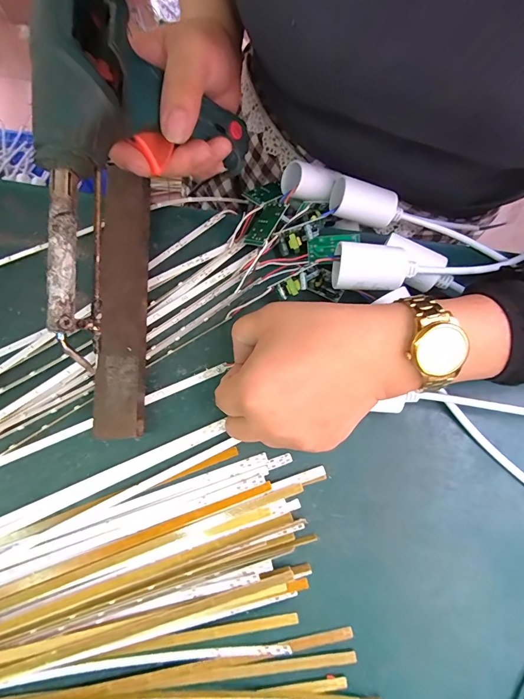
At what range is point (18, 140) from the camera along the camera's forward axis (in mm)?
849

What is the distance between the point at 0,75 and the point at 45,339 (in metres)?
1.628

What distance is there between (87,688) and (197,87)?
0.369 meters

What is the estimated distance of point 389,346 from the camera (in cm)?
18.7

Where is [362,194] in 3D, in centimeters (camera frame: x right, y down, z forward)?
(7.2, -11.0, 25.5)

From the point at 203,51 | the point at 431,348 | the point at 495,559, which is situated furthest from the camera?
the point at 495,559

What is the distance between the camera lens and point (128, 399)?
237 mm

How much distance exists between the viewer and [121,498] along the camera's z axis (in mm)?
243

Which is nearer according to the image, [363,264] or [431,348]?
[431,348]

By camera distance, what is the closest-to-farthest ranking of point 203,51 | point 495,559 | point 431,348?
point 431,348 → point 203,51 → point 495,559

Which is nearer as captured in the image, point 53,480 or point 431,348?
point 431,348

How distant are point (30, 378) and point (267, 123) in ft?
0.947

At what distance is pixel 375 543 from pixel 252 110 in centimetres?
36.4

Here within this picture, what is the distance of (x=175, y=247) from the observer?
0.924 ft

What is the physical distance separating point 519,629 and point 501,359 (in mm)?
176

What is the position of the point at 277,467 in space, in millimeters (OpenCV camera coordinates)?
(11, 81, 246)

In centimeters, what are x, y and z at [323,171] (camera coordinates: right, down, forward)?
(4.6, -13.2, 26.6)

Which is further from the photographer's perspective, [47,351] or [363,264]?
[47,351]

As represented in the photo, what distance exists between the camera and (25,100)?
1.304 metres

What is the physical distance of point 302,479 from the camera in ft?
0.789

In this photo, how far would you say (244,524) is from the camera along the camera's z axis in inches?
9.34

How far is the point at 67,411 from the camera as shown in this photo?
0.256 m

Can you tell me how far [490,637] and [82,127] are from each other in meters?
0.374
